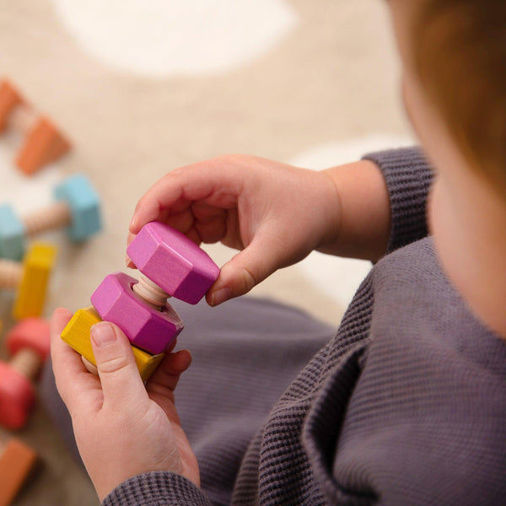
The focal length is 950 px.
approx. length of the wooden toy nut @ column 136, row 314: 3.9 centimetres
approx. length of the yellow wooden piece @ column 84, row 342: 4.2 centimetres
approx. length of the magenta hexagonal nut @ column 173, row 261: 3.7 centimetres
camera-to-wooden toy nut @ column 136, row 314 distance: 39.4 centimetres
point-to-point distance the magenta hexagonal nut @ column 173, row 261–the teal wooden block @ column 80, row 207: 24.4 centimetres
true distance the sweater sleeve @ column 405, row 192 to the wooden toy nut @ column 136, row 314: 14.7 centimetres
